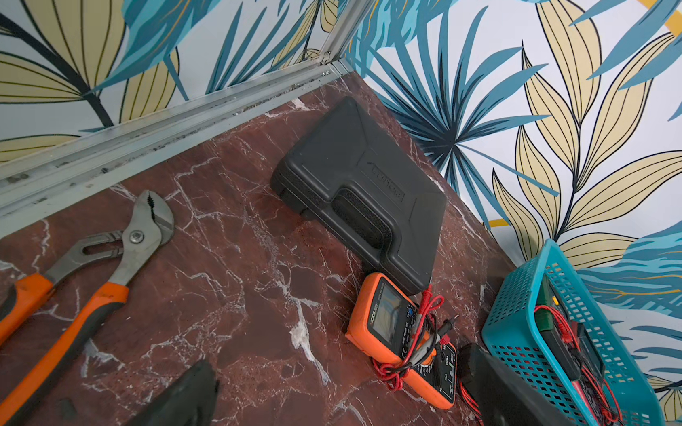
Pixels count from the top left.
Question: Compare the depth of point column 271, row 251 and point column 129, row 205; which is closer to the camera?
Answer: point column 129, row 205

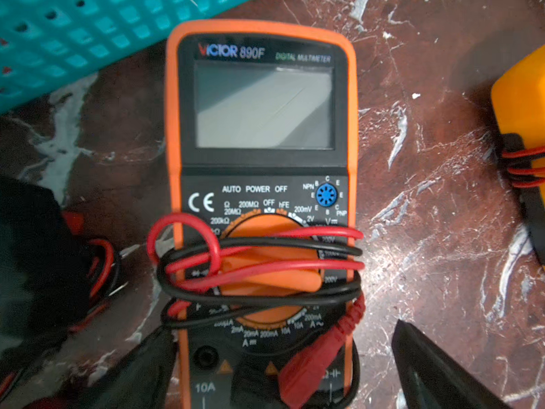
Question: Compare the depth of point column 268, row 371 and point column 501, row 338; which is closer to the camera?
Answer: point column 268, row 371

